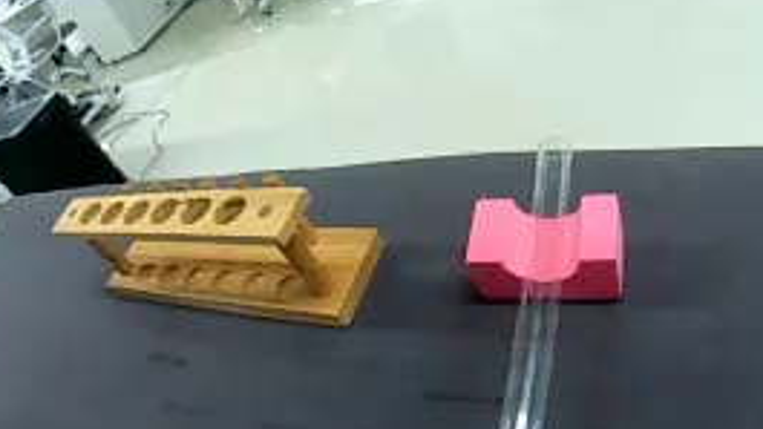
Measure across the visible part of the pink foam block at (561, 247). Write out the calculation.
True size: about 8.1 cm
Edge pixels: (467, 247), (623, 247)
Size in pixels = 623 - 467 = 156 px
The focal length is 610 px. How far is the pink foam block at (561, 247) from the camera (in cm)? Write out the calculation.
Depth = focal length * true size / size in pixels = 610 * 8.1 / 156 = 31.7 cm
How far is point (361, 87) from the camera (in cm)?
215.9
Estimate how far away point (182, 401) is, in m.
0.375
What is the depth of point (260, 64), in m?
2.633
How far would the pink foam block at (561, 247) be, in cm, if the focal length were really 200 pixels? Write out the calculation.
Depth = focal length * true size / size in pixels = 200 * 8.1 / 156 = 10.4 cm
